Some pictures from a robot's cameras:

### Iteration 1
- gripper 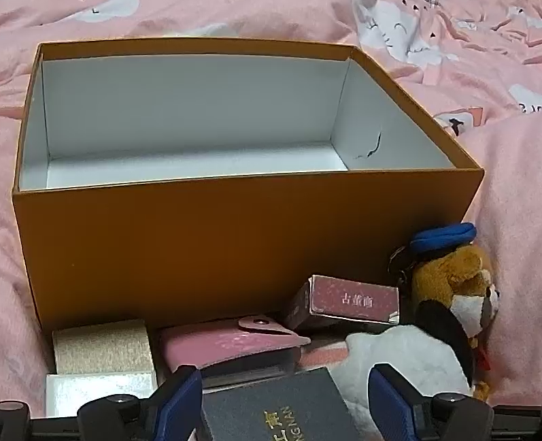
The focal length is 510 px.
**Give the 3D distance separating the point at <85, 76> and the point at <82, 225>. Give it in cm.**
Roughly 21.0 centimetres

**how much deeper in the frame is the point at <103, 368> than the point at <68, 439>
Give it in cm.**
Roughly 18.4 centimetres


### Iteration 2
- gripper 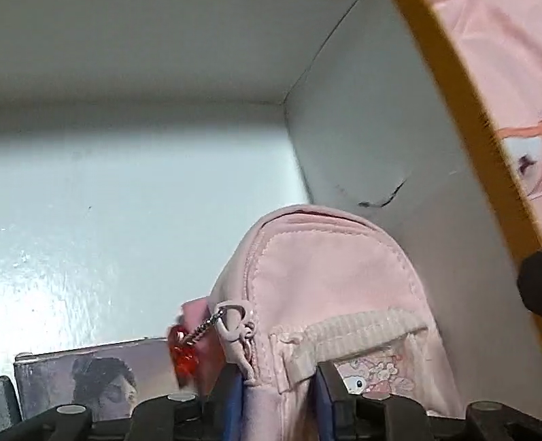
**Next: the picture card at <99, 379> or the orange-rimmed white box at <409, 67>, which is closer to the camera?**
The picture card


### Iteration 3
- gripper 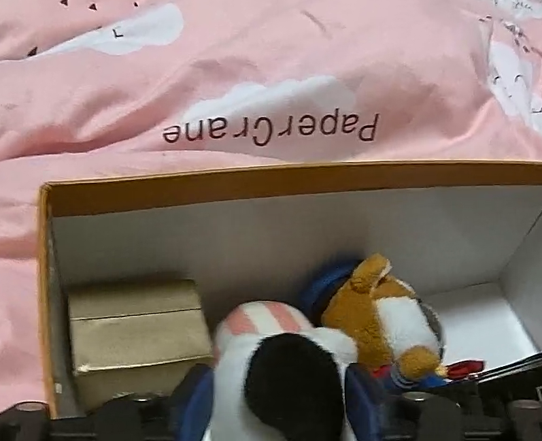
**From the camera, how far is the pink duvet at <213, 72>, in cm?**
Roughly 40.8 centimetres

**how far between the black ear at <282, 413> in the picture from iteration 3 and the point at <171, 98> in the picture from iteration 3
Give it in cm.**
Roughly 29.5 centimetres

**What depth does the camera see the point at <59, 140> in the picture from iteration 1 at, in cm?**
Roughly 43.9 centimetres


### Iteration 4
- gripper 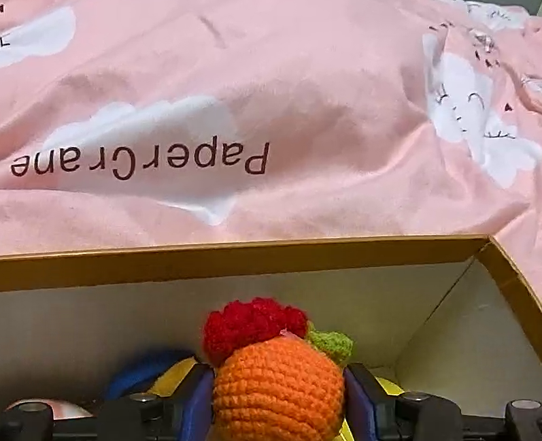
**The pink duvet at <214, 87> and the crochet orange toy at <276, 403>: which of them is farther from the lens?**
The pink duvet

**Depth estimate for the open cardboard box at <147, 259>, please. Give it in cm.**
Roughly 16.2 centimetres

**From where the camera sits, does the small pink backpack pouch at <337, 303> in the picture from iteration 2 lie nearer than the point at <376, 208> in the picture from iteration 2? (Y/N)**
Y

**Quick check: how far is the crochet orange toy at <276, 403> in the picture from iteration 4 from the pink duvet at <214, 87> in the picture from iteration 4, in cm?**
Roughly 25.2 centimetres

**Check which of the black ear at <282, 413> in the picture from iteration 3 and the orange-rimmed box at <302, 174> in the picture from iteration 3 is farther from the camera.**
The orange-rimmed box

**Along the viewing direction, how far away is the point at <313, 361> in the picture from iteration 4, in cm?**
Roughly 13.7 centimetres

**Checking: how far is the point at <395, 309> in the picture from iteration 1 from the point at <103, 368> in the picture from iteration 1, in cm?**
Roughly 17.7 centimetres

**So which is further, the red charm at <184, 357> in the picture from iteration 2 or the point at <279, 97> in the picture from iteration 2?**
The point at <279, 97> in the picture from iteration 2

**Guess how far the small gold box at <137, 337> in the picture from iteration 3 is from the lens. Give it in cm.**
Roughly 19.8 centimetres

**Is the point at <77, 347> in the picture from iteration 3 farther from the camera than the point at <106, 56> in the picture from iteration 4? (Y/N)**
N

